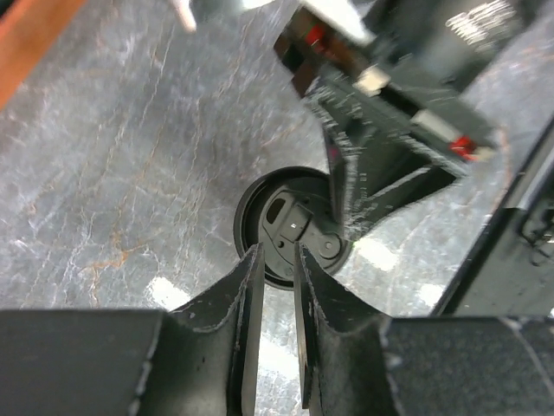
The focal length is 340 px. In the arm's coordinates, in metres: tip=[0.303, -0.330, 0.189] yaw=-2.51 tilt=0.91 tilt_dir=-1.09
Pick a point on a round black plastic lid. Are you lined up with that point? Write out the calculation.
Round black plastic lid: pixel (283, 210)
Going straight down, the gripper lands at: (243, 232)
Gap right in the image ≈ 0.017 m
Gap up in the image ≈ 0.020 m
Image right, in the arm's axes = (cos(yaw), sin(yaw)) = (cos(-2.51), sin(-2.51)) = (-0.807, -0.590)
Image up, in the arm's axes = (-sin(yaw), cos(yaw)) = (0.590, -0.807)
Move = gap right × image right + gap up × image up = 0.017 × (-0.807, -0.590) + 0.020 × (0.590, -0.807) = (-0.002, -0.026) m
Goal = tip + move = (0.303, -0.330) + (-0.002, -0.026) = (0.301, -0.356) m
Distance to move = √((-0.002)² + (-0.026)²) = 0.026 m
Lined up (within 0.02 m)? 0.026 ≥ 0.02, so no
